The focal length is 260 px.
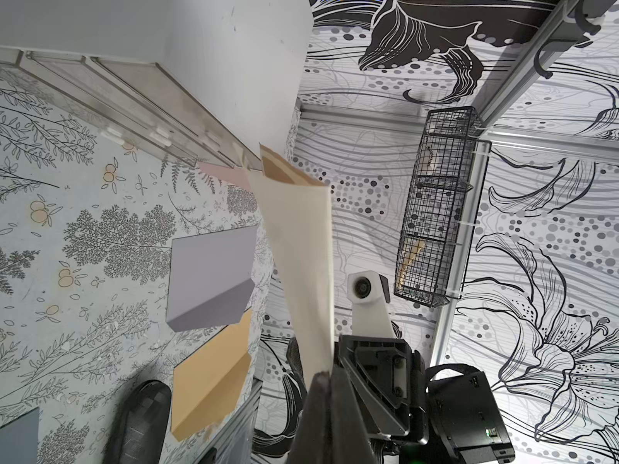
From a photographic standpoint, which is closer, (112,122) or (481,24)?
(112,122)

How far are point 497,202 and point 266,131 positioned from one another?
0.604m

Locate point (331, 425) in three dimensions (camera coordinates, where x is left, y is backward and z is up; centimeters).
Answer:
(-0.6, -6.7, -4.7)

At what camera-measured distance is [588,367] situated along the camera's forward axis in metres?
0.541

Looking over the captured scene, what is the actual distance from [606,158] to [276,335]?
34.71 inches

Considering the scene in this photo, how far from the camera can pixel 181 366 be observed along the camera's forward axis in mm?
421

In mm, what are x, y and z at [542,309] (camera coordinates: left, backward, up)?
(-540, -568, -168)

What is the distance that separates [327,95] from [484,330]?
651 mm

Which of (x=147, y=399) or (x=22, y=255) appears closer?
(x=22, y=255)

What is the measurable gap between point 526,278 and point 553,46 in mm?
483

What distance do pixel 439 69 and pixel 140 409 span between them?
0.637 m

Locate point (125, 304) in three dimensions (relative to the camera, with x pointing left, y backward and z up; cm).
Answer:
(20.7, -31.0, -7.7)

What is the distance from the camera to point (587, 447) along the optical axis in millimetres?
539

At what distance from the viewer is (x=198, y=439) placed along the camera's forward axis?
1.669 feet

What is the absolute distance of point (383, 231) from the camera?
67.6 cm

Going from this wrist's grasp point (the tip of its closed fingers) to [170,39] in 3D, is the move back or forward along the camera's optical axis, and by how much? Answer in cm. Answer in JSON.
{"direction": "forward", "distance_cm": 3.9}

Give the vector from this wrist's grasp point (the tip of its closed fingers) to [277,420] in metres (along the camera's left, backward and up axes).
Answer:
(0.098, -0.676, -0.468)

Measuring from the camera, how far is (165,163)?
0.322m

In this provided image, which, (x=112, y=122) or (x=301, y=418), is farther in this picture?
(x=112, y=122)

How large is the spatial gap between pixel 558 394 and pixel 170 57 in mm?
878

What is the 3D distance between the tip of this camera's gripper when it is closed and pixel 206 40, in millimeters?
178

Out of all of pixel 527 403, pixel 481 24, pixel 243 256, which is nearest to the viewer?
pixel 481 24

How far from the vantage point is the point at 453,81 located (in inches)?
18.13

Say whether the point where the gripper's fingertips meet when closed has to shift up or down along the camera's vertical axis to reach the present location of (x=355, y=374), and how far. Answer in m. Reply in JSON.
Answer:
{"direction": "down", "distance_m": 0.038}

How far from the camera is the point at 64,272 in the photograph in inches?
9.72

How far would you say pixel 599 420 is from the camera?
0.533 m

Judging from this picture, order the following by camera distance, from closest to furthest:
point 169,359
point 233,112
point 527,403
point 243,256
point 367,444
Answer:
point 367,444, point 233,112, point 169,359, point 243,256, point 527,403
